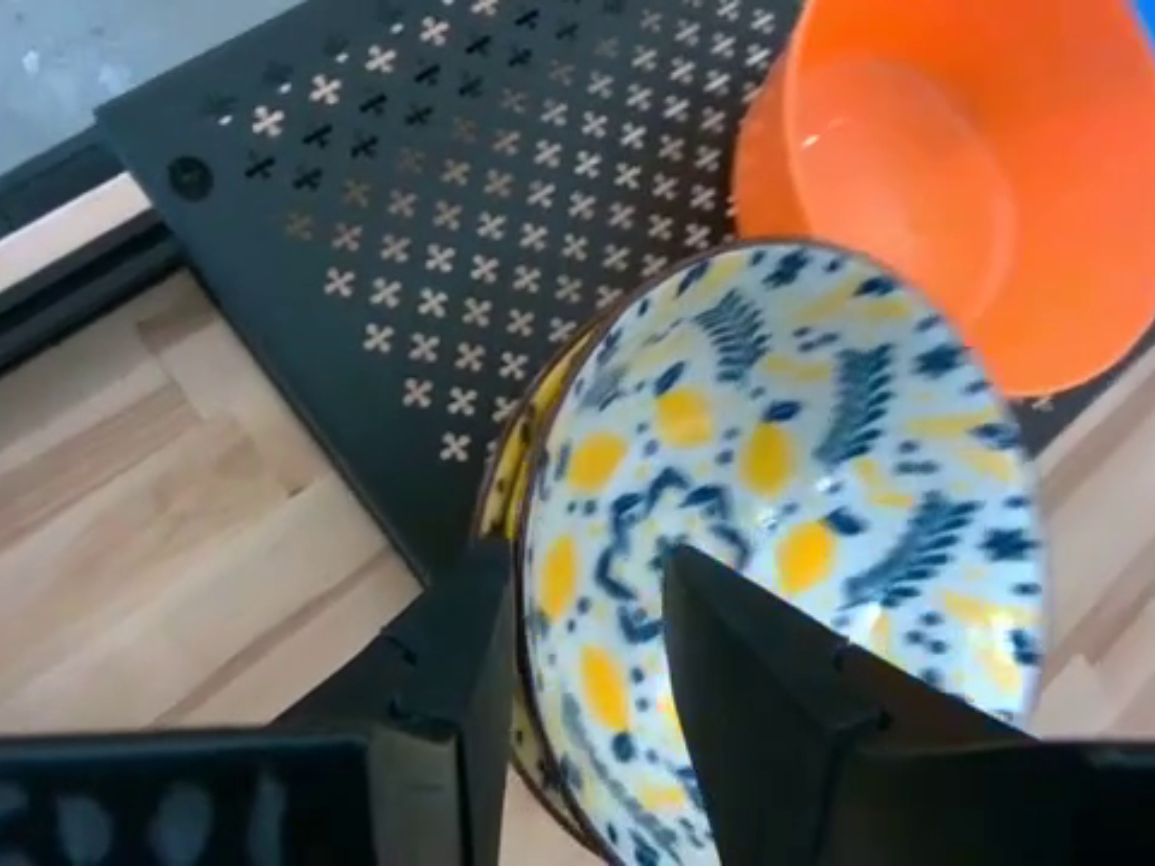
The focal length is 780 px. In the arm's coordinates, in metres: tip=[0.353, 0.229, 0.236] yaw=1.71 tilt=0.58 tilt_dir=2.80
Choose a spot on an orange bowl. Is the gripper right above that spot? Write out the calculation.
Orange bowl: at (963, 143)
Spot straight below the gripper: (403, 567)
Offset right in the picture ≈ 0.143 m
Offset up in the picture ≈ 0.123 m
Picture right, in the arm's axes = (cos(yaw), sin(yaw)) = (cos(1.71), sin(1.71)) = (-0.139, 0.990)
Picture up, in the arm's axes = (-sin(yaw), cos(yaw)) = (-0.990, -0.139)
Move = offset right × picture right + offset up × picture up = 0.143 × (-0.139, 0.990) + 0.123 × (-0.990, -0.139) = (-0.142, 0.124) m
New position = tip + move = (0.353, 0.229) + (-0.142, 0.124) = (0.211, 0.353) m
Distance to move = √((-0.142)² + 0.124²) = 0.189 m
Lined up (within 0.02 m)? 0.189 ≥ 0.02, so no
